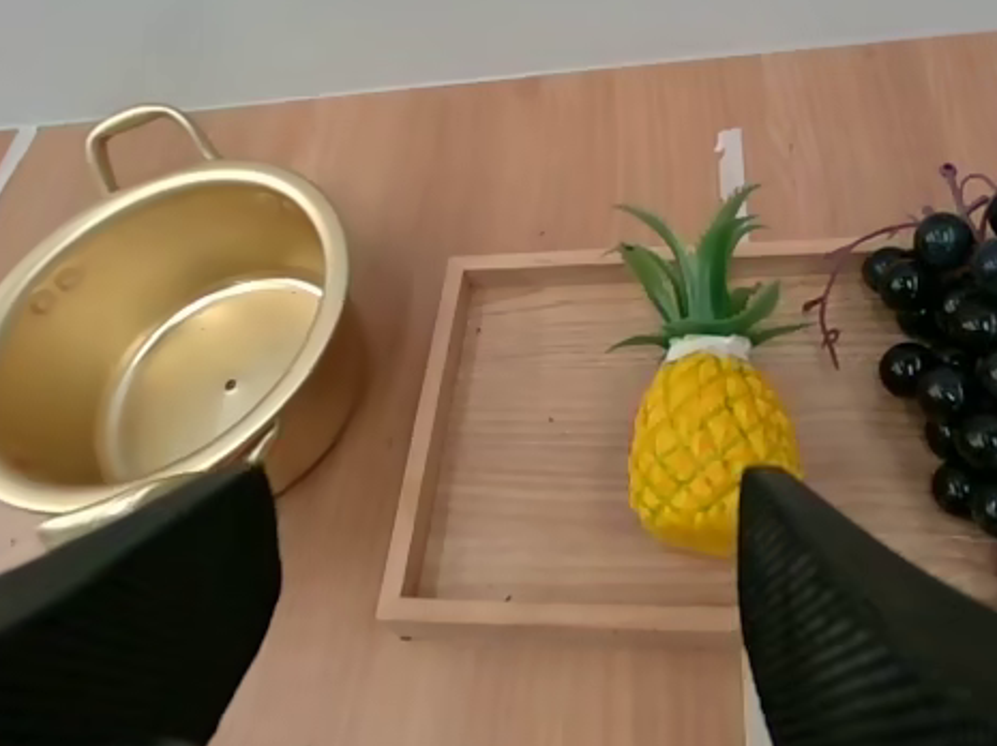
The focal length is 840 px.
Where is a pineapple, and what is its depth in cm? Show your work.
Pixel: (710, 416)
Edge pixels: (702, 237), (725, 556)
Size in the image = √((725 - 702)² + (556 - 237)²) = 320 px
Actual size ≈ 11.2 cm
Depth = focal length · actual size / size in the image = 840 · 11.2 / 320 = 29.4 cm
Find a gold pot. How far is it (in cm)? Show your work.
Pixel: (172, 341)
Edge pixels: (19, 264), (324, 452)
Size in the image = √((324 - 19)² + (452 - 264)²) = 358 px
Actual size ≈ 15.9 cm
Depth = focal length · actual size / size in the image = 840 · 15.9 / 358 = 37.3 cm
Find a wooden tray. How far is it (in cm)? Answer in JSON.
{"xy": [519, 536], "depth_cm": 31.7}
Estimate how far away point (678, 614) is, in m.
0.278
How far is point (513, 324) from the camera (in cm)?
37.3
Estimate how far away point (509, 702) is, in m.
0.291
